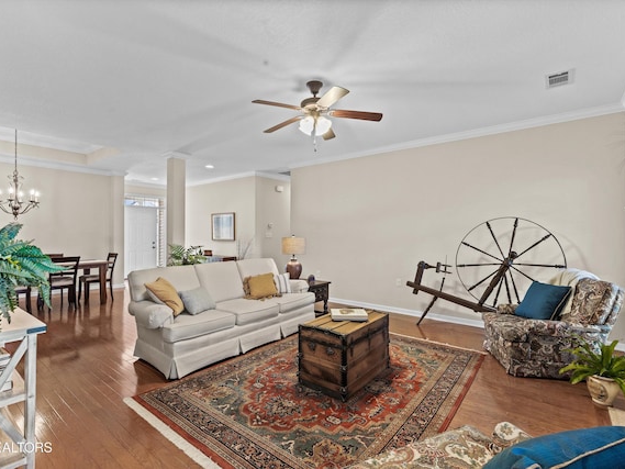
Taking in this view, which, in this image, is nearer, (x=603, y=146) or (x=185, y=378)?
(x=185, y=378)

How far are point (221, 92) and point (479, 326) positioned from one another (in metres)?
4.46

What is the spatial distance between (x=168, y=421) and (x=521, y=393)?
275 centimetres

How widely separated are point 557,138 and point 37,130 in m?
6.84

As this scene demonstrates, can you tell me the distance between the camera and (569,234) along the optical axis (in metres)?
3.99

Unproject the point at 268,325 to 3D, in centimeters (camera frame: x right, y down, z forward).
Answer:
(-51, 106, 370)

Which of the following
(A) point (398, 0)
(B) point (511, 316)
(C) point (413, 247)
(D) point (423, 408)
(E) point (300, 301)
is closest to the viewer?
(A) point (398, 0)

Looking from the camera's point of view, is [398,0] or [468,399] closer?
[398,0]

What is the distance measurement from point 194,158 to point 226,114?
2.43m

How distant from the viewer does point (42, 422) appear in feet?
7.09

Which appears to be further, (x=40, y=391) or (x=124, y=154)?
(x=124, y=154)

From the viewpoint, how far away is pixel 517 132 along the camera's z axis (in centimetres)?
428

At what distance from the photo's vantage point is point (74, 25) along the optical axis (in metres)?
2.22

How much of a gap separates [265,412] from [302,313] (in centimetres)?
193

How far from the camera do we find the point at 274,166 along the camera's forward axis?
681 centimetres

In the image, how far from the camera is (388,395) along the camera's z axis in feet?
8.51

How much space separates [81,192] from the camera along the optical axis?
6.72 metres

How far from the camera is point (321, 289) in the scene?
4.79 meters

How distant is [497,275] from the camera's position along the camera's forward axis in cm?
417

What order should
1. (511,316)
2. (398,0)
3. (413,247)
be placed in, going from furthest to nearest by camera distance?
(413,247) → (511,316) → (398,0)

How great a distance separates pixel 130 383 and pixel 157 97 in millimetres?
2828

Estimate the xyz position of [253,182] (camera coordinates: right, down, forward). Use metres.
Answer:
(-1.37, -1.19, 7.34)

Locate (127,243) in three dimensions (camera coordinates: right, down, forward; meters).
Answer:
(-4.74, 0.23, 8.09)
